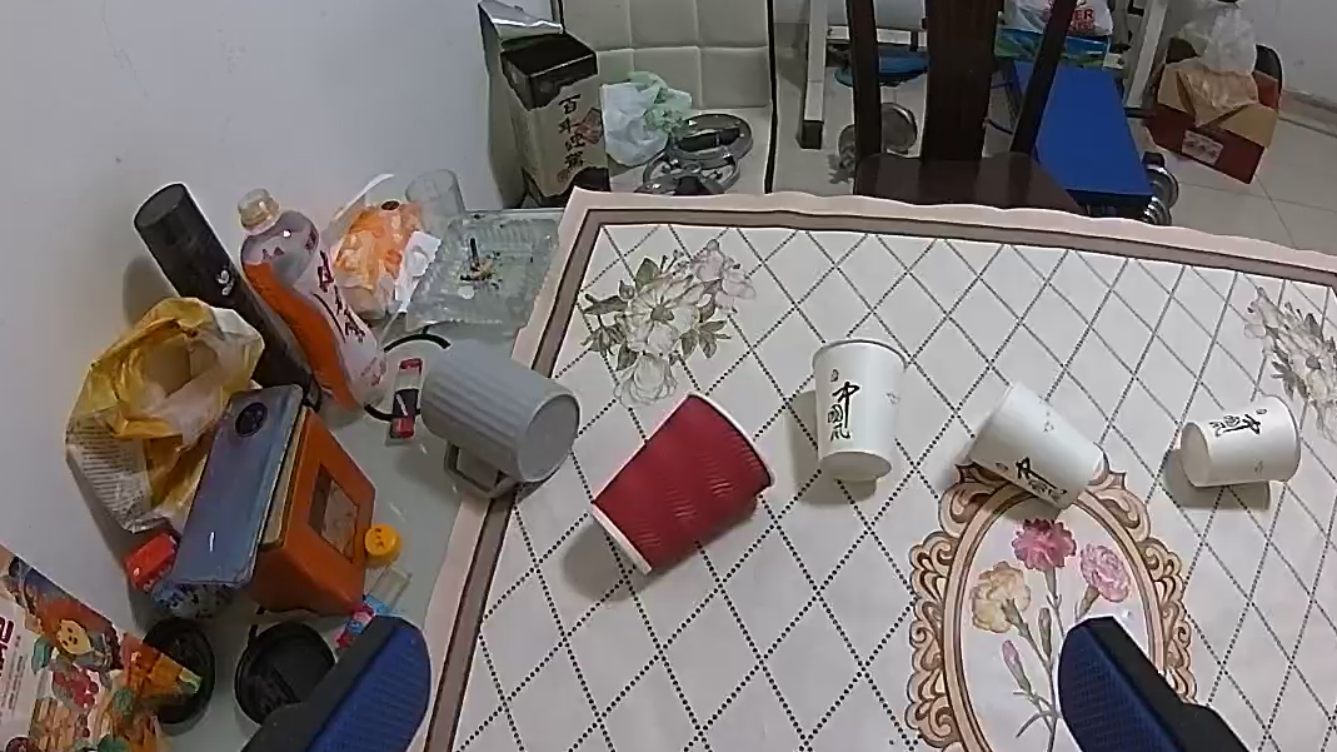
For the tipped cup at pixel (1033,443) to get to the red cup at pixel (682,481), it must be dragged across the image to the left.
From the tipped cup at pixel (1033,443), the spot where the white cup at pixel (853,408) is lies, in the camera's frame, 0.125 meters to the left, 0.024 meters up and 0.026 meters forward.
